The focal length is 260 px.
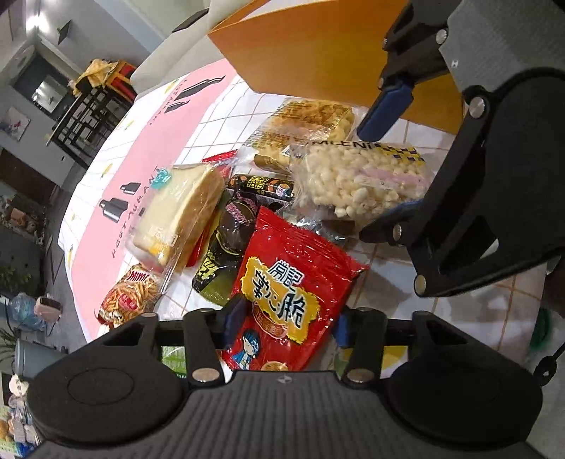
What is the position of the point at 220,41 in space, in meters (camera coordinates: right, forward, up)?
(-0.076, 0.247, 0.234)

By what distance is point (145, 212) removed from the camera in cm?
28.4

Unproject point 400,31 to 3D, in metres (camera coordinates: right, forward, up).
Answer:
(0.057, 0.092, 0.101)

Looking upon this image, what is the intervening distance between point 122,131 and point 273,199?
2.578 ft

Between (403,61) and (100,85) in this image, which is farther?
(100,85)

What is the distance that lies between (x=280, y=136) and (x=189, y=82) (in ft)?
1.599

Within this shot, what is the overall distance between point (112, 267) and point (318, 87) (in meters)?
0.375

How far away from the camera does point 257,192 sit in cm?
21.3

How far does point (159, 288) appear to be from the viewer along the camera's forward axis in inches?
9.80

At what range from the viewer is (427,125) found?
186 mm

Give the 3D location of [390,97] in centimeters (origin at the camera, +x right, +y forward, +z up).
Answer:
(6.0, 12.7, 7.8)

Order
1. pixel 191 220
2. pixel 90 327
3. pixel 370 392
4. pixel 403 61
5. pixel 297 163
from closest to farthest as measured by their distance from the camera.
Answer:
pixel 370 392 → pixel 403 61 → pixel 297 163 → pixel 191 220 → pixel 90 327

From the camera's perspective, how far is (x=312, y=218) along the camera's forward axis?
0.158 m

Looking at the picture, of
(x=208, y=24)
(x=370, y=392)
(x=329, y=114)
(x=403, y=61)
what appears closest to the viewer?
(x=370, y=392)

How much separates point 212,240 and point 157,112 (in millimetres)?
535

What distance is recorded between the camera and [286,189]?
198mm

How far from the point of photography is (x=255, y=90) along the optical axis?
1.072ft

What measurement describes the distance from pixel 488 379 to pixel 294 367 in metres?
0.102

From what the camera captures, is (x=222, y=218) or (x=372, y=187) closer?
(x=372, y=187)

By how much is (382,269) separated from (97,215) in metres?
0.576

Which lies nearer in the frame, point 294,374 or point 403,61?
point 294,374

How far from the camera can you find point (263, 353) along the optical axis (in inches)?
5.47

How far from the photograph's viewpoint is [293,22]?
166mm
